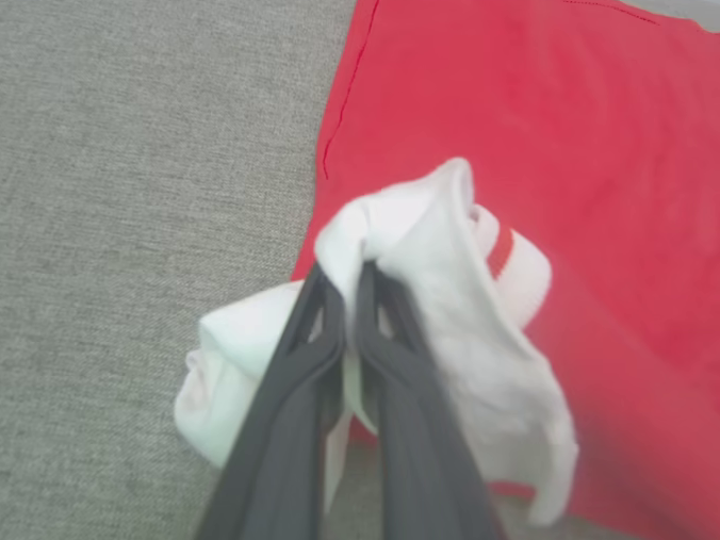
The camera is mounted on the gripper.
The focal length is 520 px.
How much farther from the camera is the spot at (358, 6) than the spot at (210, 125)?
5.9cm

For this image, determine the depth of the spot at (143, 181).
18.2cm

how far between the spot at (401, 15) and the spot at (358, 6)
2.2cm

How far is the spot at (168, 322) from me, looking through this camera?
16.0cm

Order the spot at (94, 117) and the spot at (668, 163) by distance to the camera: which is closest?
The spot at (94, 117)

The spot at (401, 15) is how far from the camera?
26.1cm

